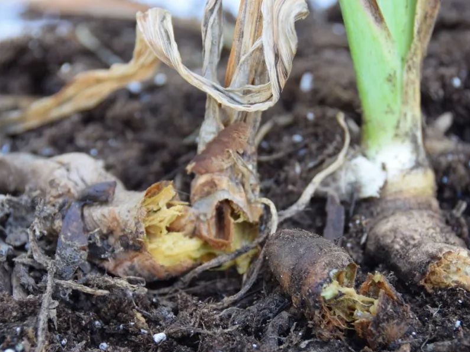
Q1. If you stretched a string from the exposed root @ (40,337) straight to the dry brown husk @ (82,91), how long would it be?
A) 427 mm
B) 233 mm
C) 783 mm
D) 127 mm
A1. D) 127 mm

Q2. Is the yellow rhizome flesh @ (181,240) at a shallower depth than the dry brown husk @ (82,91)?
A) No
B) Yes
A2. B) Yes

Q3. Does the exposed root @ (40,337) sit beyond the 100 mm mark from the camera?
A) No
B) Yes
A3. B) Yes

